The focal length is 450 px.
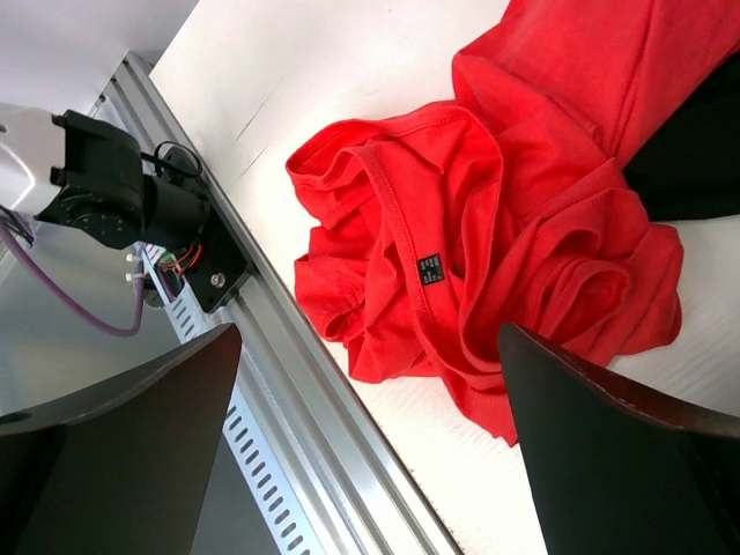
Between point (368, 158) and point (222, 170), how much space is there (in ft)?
0.801

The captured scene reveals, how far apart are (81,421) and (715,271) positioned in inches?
11.55

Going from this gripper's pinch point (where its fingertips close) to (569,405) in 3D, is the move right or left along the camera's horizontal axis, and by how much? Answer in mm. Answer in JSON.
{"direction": "right", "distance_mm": 45}

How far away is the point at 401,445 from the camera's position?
1.046 feet

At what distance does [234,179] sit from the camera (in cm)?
45.3

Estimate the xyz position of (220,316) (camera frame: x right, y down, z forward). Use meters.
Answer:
(-0.142, 0.031, 0.422)

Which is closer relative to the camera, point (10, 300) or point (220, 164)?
point (220, 164)

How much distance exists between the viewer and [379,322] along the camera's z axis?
0.960 ft

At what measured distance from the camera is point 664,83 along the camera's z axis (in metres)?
0.235

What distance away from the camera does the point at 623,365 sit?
259 millimetres

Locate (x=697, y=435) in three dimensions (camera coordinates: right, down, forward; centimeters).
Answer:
(4.5, 2.1, 6.1)

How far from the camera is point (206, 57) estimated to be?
0.515 m

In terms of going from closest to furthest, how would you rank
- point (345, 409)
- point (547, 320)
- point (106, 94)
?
1. point (547, 320)
2. point (345, 409)
3. point (106, 94)

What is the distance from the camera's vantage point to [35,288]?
0.624 m

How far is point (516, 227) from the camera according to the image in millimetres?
252

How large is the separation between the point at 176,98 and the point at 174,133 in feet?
0.157

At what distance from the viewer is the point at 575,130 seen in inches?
9.49

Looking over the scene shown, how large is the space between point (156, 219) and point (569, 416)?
15.15 inches

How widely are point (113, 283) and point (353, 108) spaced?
1.162 ft

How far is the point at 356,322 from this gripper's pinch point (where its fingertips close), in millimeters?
169

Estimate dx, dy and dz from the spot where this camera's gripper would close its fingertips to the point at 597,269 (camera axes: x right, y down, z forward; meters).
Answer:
(0.106, -0.024, 0.058)

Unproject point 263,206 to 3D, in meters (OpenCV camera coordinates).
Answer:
(-0.102, -0.073, 0.426)

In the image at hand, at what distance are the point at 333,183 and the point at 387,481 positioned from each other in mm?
216

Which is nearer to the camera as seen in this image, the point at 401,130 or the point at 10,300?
the point at 401,130

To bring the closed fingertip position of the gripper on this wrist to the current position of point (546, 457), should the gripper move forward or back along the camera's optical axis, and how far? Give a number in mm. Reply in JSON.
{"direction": "back", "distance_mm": 38}

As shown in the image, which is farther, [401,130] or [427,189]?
[401,130]

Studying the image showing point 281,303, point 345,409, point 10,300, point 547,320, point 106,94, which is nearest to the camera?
point 547,320
